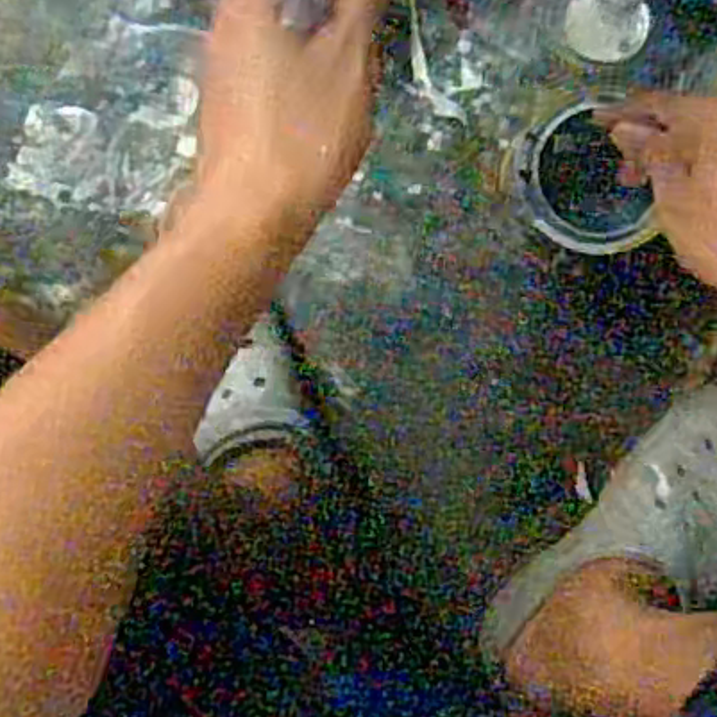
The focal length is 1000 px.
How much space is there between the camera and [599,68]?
2.251 feet

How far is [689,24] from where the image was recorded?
0.650 metres

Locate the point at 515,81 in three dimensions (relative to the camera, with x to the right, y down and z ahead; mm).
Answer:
(117, -205, 714)

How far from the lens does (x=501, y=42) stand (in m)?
0.709

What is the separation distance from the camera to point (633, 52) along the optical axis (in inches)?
26.45

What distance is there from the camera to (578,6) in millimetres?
674

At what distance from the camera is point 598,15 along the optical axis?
26.41 inches

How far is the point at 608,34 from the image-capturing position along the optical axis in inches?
26.53

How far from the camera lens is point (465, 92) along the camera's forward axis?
0.729 m

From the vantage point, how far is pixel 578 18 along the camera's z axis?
0.678m
